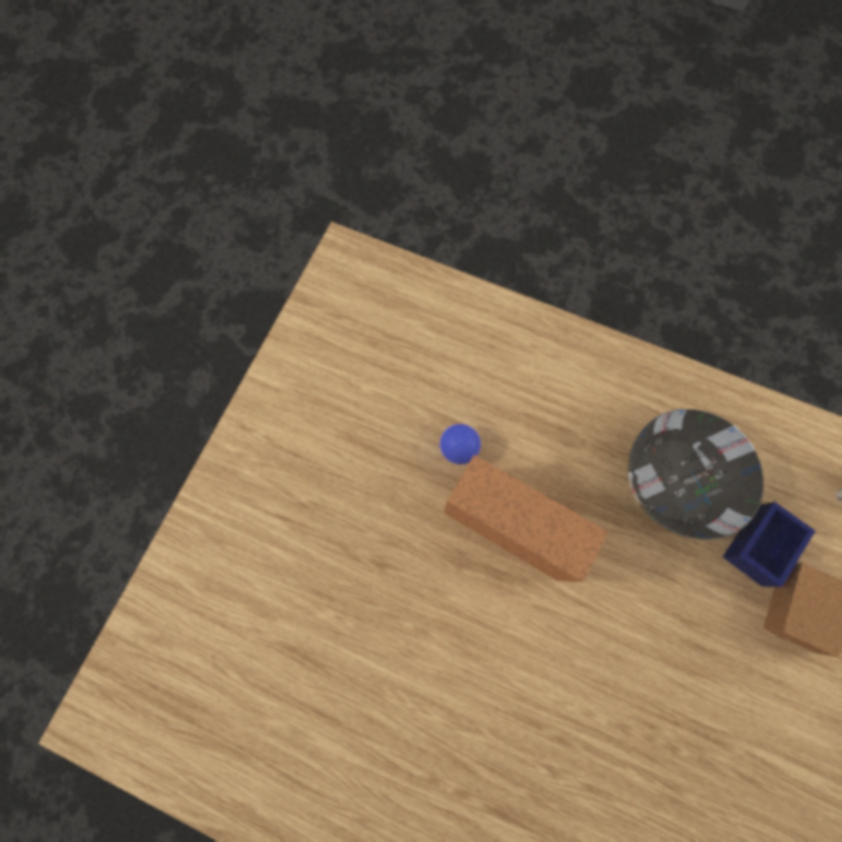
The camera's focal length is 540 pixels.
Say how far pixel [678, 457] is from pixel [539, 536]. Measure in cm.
28
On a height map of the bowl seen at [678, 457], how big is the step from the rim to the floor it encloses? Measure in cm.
6
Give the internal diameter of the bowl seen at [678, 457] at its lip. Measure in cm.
17
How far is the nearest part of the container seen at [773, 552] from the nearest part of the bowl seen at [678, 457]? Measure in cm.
2
